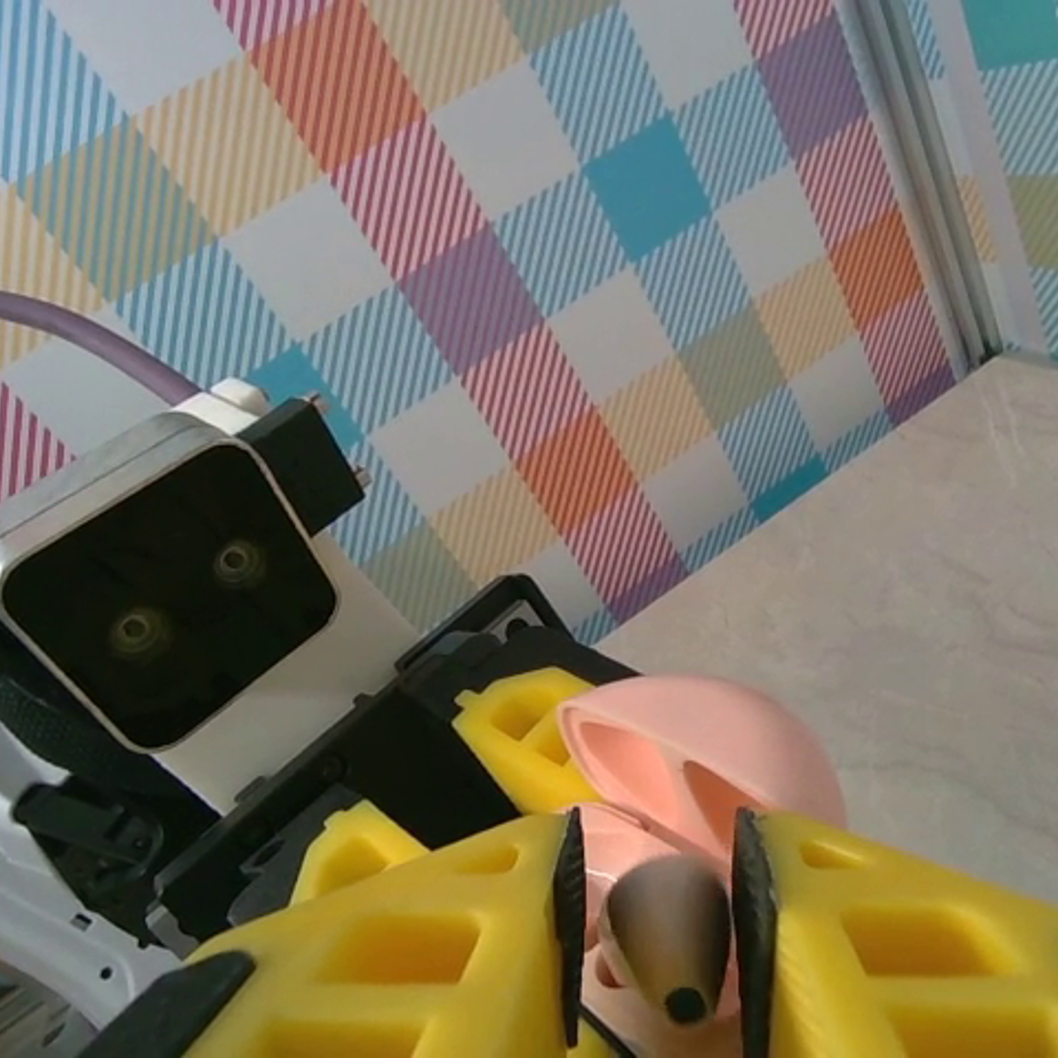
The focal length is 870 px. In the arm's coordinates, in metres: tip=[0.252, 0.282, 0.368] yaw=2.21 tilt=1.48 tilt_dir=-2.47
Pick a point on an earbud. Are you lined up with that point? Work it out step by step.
Earbud: at (673, 940)
Where the gripper would land, going straight down: (675, 883)
Offset right in the picture ≈ -0.001 m
Offset up in the picture ≈ -0.006 m
Picture right, in the arm's axes = (cos(yaw), sin(yaw)) = (cos(2.21), sin(2.21)) = (-0.597, 0.803)
Picture up, in the arm's axes = (-sin(yaw), cos(yaw)) = (-0.803, -0.597)
Move = offset right · picture right + offset up · picture up = -0.001 · (-0.597, 0.803) + (-0.006) · (-0.803, -0.597) = (0.005, 0.003) m
Goal = tip + move = (0.252, 0.282) + (0.005, 0.003) = (0.257, 0.285) m
Distance to move = √(0.005² + 0.003²) = 0.006 m
Lined up (within 0.02 m)? 0.006 < 0.02, so yes
